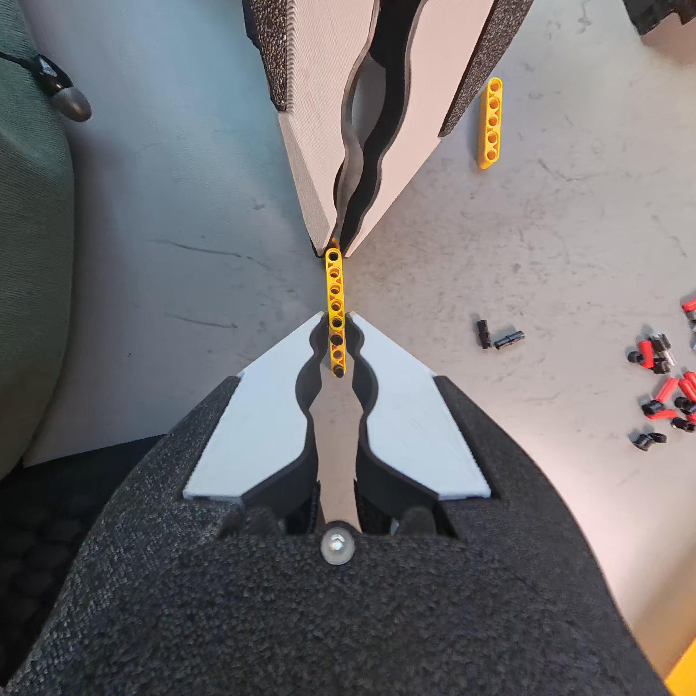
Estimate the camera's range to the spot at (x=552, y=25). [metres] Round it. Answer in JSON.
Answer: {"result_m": 0.16}
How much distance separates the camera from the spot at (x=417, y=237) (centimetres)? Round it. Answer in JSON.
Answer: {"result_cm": 17}
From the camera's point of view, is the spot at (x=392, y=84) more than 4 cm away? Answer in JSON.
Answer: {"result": true}
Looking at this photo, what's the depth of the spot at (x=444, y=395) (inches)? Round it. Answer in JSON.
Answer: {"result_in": 4}
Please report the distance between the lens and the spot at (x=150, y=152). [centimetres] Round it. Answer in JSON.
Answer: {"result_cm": 15}
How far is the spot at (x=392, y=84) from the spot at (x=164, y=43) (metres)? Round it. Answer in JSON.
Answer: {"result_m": 0.12}
